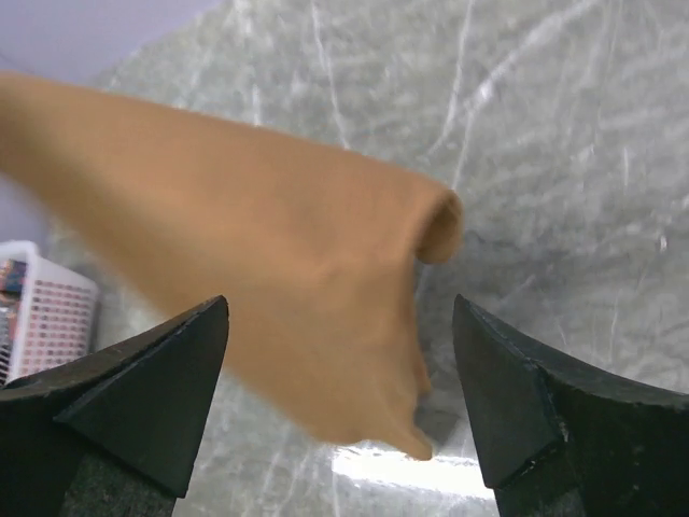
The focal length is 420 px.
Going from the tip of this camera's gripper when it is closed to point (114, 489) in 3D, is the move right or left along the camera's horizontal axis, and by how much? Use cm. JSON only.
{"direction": "left", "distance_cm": 4.1}

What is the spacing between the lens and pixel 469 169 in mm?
360

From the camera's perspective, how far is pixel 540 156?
33.2cm

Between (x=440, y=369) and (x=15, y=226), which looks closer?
(x=440, y=369)

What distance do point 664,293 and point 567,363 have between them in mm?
243

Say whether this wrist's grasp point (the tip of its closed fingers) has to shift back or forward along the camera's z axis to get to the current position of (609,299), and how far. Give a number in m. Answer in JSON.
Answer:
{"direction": "forward", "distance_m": 0.139}

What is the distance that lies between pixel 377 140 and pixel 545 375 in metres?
0.360

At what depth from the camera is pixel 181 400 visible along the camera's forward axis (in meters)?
0.109

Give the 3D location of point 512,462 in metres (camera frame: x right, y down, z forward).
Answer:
(0.035, 0.045, 0.091)

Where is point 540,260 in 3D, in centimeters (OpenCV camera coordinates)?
(14.1, 0.3, 31.6)

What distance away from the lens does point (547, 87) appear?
0.341 m

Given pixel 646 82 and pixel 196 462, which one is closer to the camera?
pixel 646 82

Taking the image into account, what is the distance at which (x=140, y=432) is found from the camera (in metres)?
0.089

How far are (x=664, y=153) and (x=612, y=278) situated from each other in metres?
0.094

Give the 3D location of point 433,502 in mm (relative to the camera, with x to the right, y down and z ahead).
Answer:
(61, 187, 318)

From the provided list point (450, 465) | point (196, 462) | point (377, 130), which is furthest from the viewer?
point (196, 462)

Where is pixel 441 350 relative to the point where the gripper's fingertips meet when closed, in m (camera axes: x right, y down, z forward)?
(0.077, 0.057, 0.190)

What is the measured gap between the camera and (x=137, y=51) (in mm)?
695

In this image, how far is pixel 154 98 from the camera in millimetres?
637

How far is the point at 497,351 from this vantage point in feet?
0.328

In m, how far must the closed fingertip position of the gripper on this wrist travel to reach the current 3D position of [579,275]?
0.226

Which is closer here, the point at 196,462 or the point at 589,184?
the point at 589,184

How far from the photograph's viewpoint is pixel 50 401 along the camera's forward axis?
6.4cm

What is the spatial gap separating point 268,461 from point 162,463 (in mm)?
337

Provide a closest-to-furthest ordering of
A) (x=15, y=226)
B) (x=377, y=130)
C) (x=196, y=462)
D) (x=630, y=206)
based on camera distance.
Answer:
(x=630, y=206) < (x=377, y=130) < (x=196, y=462) < (x=15, y=226)

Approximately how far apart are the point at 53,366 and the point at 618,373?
23.78 inches

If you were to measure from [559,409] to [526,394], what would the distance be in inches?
0.51
